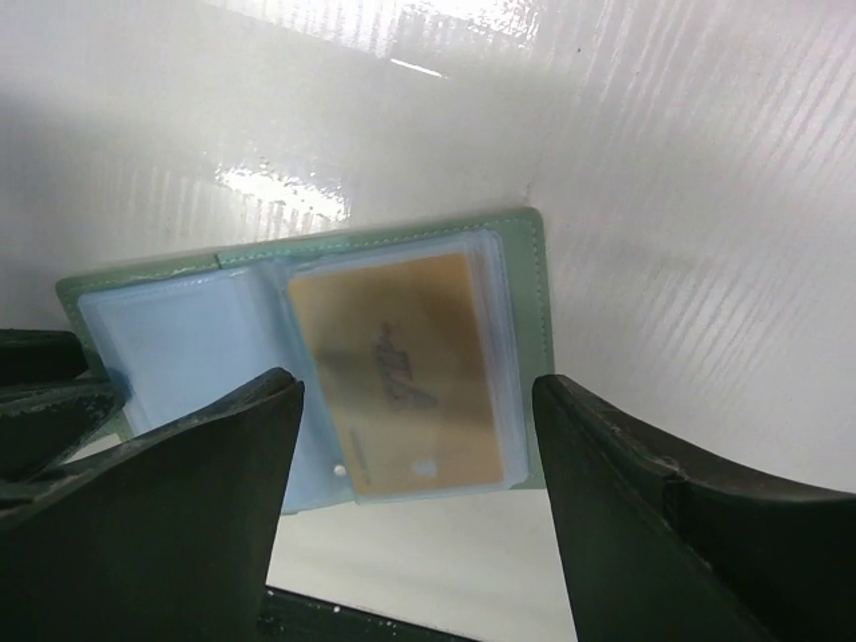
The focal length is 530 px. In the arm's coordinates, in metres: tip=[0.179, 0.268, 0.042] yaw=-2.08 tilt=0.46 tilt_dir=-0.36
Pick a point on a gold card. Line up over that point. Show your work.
Gold card: at (401, 368)
Going straight down, the gripper lands at: (422, 346)
Error right in the picture ~ -0.007 m
Error up in the picture ~ -0.007 m
Picture right, in the arm's axes = (cos(yaw), sin(yaw)) = (cos(-2.08), sin(-2.08)) = (-0.487, -0.873)
Picture up, in the arm's axes = (-sin(yaw), cos(yaw)) = (0.873, -0.487)
Move = error right * picture right + error up * picture up = -0.007 * (-0.487, -0.873) + (-0.007) * (0.873, -0.487) = (-0.003, 0.010) m
New position = tip + move = (0.179, 0.268) + (-0.003, 0.010) = (0.176, 0.278) m
Length of the move = sqrt((-0.003)**2 + 0.010**2) = 0.010 m
Lined up to begin with (within 0.02 m)? 0.010 < 0.02, so yes
